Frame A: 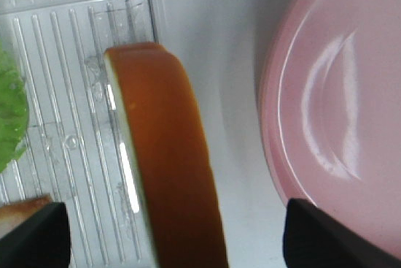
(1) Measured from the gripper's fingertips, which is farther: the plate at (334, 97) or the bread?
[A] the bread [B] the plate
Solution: [B] the plate
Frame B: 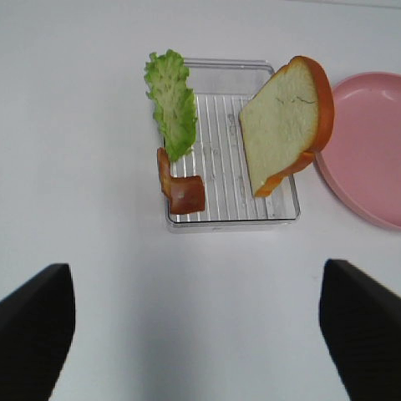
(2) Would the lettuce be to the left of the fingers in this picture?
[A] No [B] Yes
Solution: [B] Yes
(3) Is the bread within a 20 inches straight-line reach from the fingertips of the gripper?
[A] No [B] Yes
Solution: [B] Yes
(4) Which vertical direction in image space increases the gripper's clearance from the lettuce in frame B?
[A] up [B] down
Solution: [B] down
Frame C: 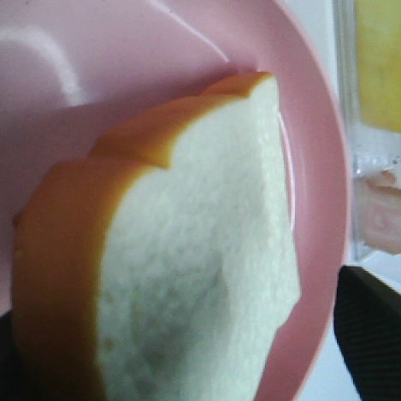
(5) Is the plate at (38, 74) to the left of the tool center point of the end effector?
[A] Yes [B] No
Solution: [A] Yes
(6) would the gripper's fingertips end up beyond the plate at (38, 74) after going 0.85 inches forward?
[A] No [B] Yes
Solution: [A] No
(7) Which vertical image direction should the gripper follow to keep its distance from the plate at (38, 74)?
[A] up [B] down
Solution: [B] down
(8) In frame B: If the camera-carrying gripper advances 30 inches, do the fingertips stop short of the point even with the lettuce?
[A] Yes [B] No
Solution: [B] No
